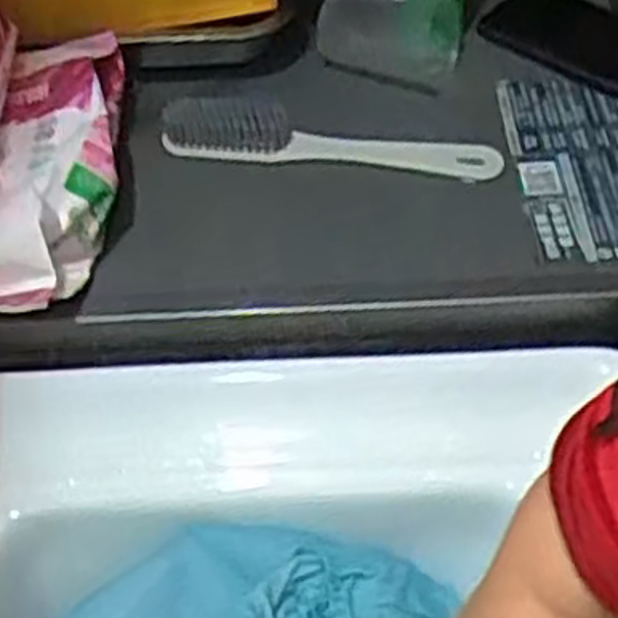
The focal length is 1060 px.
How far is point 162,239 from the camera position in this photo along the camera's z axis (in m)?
0.687

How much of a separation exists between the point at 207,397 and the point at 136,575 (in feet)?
0.370

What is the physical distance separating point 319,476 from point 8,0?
440 millimetres

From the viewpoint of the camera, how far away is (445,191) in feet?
2.302

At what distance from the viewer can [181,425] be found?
0.622 metres

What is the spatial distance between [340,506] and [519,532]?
8.47 inches

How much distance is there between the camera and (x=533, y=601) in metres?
0.391

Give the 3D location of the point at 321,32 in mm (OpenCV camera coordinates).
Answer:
(9, -202, 774)

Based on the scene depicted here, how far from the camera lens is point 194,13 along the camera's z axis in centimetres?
83.3

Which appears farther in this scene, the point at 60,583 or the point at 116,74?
the point at 116,74

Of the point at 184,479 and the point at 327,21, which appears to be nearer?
the point at 184,479

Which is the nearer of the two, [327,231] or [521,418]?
[521,418]

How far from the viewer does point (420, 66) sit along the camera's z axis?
30.26 inches

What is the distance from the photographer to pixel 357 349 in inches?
24.99

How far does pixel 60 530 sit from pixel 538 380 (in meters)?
0.285

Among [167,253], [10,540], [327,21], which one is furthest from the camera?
[327,21]

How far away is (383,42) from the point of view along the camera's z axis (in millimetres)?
758

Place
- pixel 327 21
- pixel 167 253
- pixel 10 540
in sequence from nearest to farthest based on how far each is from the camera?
pixel 10 540 → pixel 167 253 → pixel 327 21

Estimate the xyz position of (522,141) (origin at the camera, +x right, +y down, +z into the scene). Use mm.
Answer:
(149, -117, 731)

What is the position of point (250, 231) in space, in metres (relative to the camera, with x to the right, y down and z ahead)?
(-0.038, -0.051, 0.699)

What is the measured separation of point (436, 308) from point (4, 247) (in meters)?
0.247

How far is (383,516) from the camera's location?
24.13 inches

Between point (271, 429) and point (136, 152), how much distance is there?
218 mm
